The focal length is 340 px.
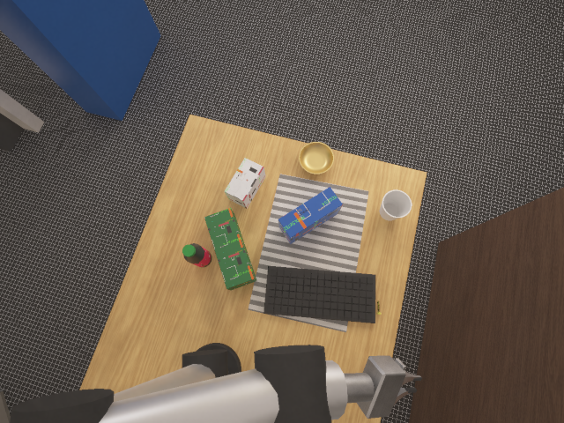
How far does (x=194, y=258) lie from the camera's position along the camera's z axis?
0.87 meters

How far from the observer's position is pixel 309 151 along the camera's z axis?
1.06m

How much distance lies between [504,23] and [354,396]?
2422mm

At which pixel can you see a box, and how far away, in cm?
(309, 215), 91.6 cm

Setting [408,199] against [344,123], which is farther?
[344,123]

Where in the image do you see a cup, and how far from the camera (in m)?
(395,205), 1.010 m

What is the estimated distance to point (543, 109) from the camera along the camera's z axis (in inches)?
74.68

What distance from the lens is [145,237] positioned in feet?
3.31

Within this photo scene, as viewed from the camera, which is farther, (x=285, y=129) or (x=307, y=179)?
(x=285, y=129)

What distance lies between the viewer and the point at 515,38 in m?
2.03

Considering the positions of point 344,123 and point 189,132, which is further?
point 344,123

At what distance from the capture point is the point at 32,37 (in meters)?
1.37

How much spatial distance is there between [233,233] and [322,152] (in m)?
0.38

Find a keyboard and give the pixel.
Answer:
(321, 294)

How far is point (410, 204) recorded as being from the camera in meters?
0.93

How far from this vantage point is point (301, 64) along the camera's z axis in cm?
202.0

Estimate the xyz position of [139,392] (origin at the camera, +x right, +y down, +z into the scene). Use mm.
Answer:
(-222, 282, 533)

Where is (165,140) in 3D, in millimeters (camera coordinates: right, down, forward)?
(-652, -396, 1910)

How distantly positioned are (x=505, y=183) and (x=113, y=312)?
74.27 inches

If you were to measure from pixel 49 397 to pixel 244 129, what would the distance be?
0.85 metres
